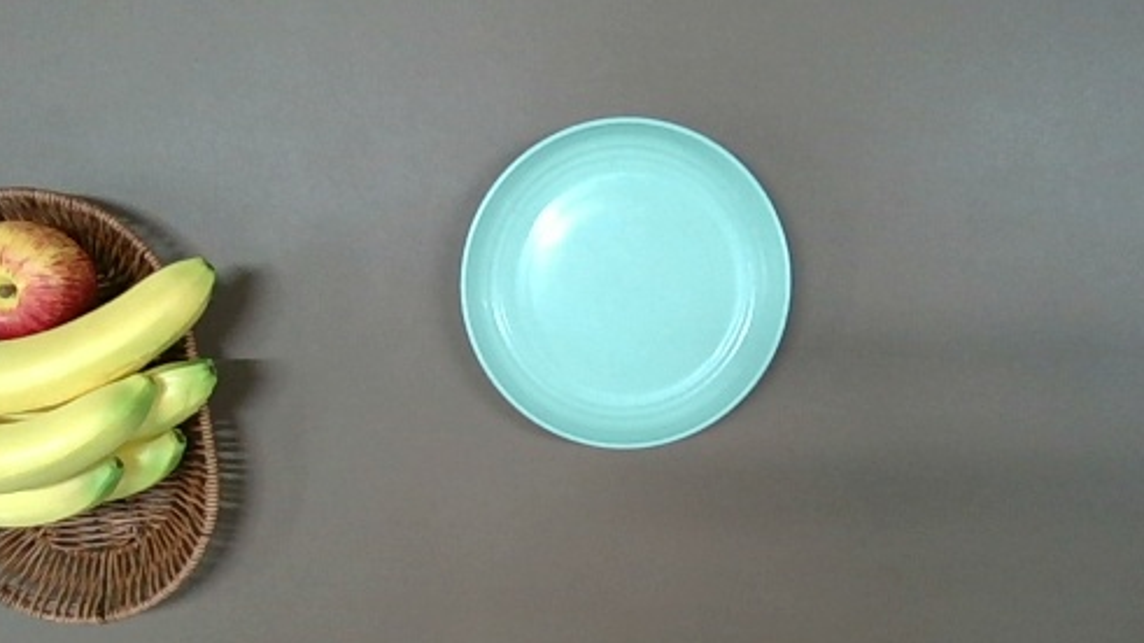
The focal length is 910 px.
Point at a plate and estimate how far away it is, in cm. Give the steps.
Location: (627, 259)
Edges: (625, 119), (625, 448)
Apparent span = 448 - 119 = 329 px
Physical span: about 19.9 cm
Distance from the camera = focal length * physical span / apparent span = 910 * 19.9 / 329 = 55.0 cm
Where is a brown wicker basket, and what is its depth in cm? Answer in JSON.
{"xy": [99, 567], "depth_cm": 60.3}
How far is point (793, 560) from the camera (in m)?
0.597
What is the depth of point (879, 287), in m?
0.564
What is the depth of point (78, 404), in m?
0.505
